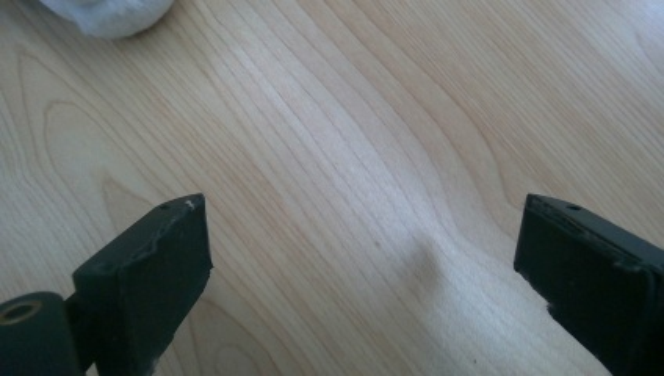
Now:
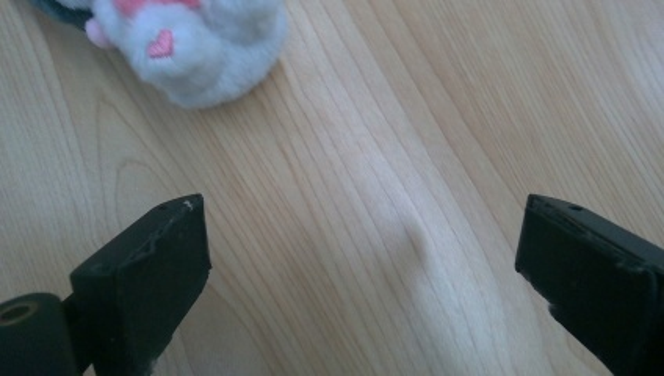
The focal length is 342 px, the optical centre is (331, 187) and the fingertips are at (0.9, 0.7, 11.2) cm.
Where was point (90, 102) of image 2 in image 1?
[11, 57]
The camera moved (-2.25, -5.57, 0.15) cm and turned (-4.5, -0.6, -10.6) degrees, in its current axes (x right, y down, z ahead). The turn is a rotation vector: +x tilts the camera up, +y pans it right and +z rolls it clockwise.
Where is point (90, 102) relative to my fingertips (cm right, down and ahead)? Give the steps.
In image 1: (11, 57)
Lens distortion: small
Corrected for the turn = (11, 57) rotated by (4.5, 0.6, 10.6) degrees = (37, -32)
Shift in y = -32 − 102 = -134 px
Pixels from centre = -32 − 187 = -219 px
Depth = (focal length × move down − pixels from centre × move ahead) / shift = (342 × (-5.57) − (-219) × 0.15) / (-134) = (-1904.94 − (-32.85)) / (-134) = -1872.09 / (-134) = 14.0 cm
Right of the camera = (x − centre x) × depth / focal length = (90 − 331) × 14.0 / 342 = -9.9 cm
Down from the camera = (y − centre y) × depth / focal length = (102 − 187) × 14.0 / 342 = -3.5 cm
From the fingertips = (right, down, depth) − fingertips = (-9.9, -3.5, 14.0) − (0.9, 0.7, 11.2) = (-10.8, -4.2, 2.8) cm
Between the fingers? no
